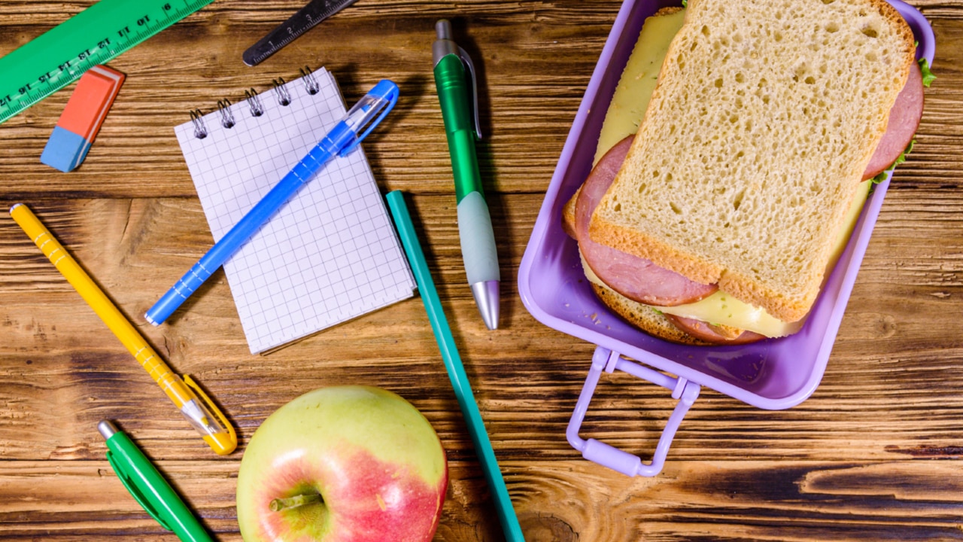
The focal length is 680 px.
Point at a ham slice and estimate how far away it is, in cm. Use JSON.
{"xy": [619, 261], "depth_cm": 27.3}
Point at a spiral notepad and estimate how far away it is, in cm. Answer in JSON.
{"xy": [309, 229], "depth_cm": 31.3}
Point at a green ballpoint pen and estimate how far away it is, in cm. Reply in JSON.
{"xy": [466, 170], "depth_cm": 30.1}
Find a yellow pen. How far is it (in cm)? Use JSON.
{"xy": [133, 339], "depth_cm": 31.0}
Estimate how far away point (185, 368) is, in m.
0.316
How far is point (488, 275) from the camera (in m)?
0.293
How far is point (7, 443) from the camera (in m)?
0.320
